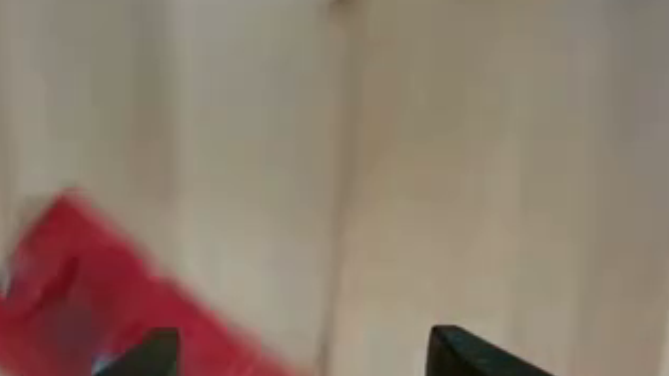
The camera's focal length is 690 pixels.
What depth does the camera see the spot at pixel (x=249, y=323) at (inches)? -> 7.5 inches
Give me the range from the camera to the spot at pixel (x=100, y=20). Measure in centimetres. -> 17.4 centimetres
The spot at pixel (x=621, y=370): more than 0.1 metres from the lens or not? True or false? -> true
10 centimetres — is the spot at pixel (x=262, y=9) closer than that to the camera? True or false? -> false
